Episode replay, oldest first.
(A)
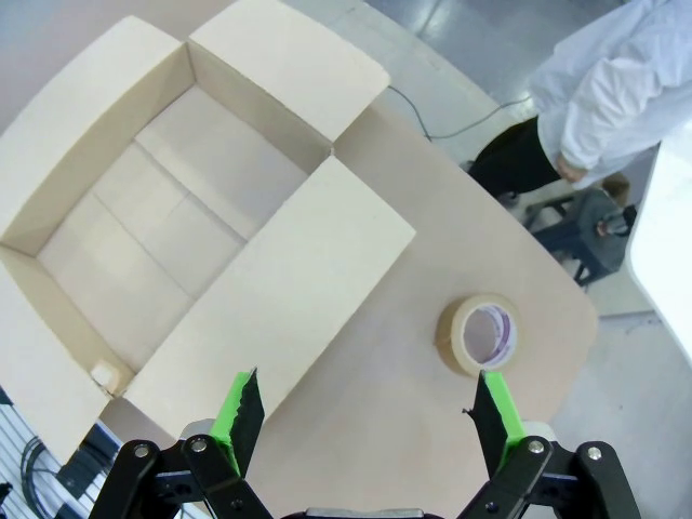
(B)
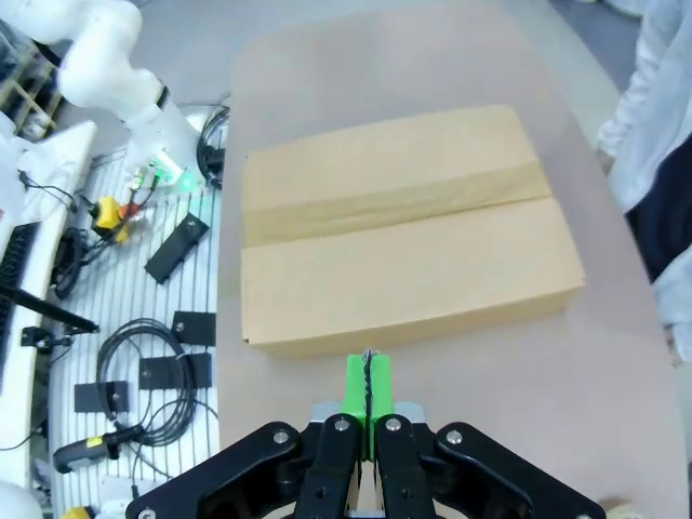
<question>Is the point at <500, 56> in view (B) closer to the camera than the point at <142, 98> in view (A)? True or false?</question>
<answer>false</answer>
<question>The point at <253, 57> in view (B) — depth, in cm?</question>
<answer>72.8</answer>
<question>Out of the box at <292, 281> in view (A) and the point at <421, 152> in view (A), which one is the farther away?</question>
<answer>point at <421, 152> in view (A)</answer>
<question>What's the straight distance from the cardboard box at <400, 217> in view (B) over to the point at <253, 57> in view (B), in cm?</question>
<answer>57.0</answer>
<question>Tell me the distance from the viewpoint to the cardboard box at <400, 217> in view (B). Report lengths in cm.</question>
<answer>40.3</answer>
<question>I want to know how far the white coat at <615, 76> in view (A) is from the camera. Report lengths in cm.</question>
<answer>54.6</answer>
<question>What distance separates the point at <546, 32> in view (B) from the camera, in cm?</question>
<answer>187.0</answer>
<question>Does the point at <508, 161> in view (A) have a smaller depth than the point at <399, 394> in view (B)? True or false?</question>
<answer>false</answer>
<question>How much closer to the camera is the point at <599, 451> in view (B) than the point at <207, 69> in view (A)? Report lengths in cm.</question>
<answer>8.5</answer>
